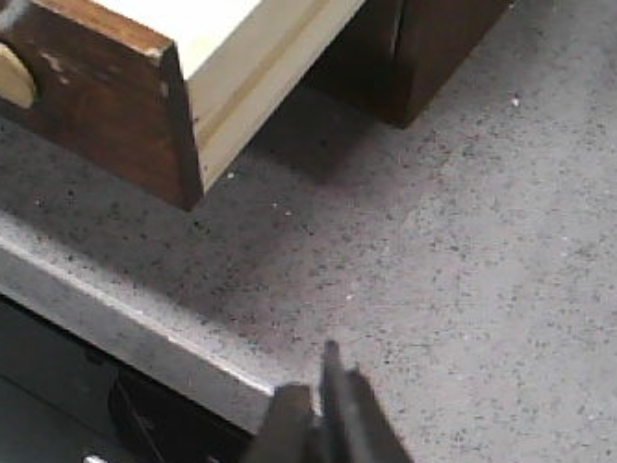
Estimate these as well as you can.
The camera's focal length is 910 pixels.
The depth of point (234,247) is 43.2 cm.
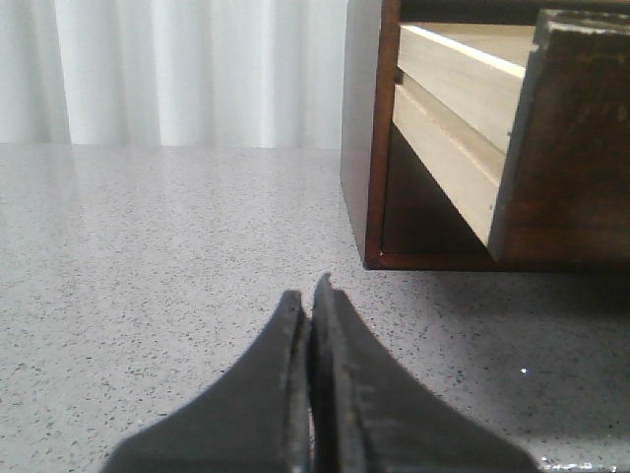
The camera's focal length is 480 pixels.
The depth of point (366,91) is 36.6 cm.
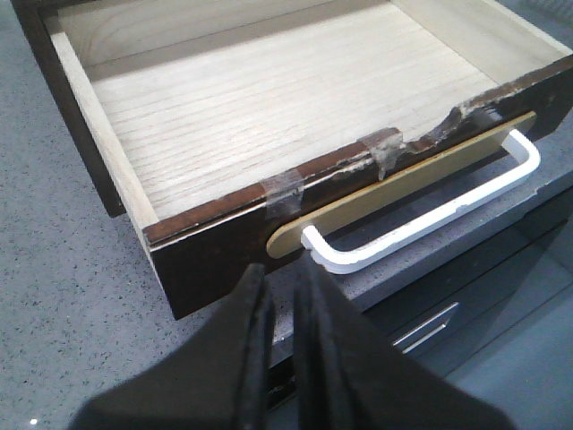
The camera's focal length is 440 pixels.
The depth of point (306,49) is 38.0 cm.
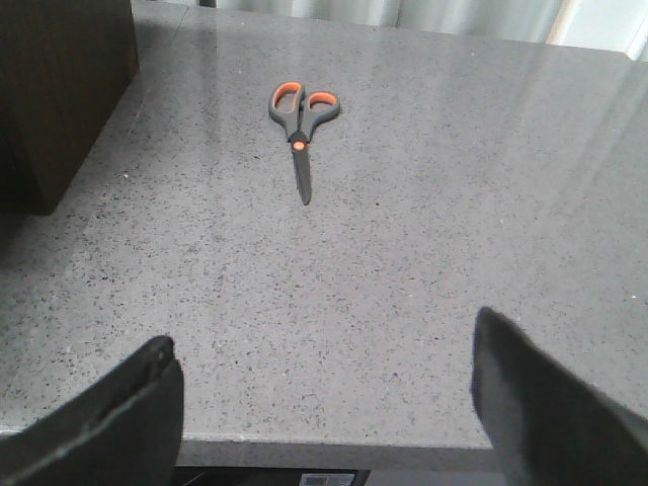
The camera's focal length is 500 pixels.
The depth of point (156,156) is 46.0 cm.
